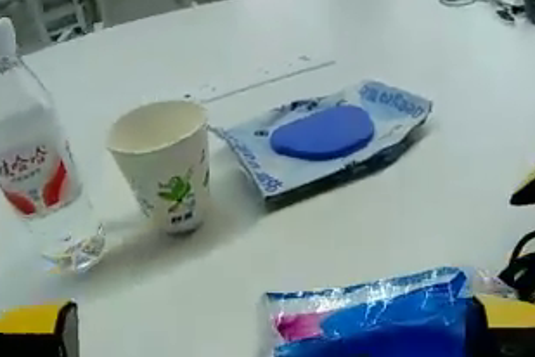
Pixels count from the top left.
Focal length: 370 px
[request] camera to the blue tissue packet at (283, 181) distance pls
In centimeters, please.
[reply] 29.3 centimeters.
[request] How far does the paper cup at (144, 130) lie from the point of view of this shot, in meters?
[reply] 0.263 meters.
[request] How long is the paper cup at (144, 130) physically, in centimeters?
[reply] 9.3 centimeters.
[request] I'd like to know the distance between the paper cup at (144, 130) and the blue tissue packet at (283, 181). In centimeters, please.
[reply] 11.5 centimeters.
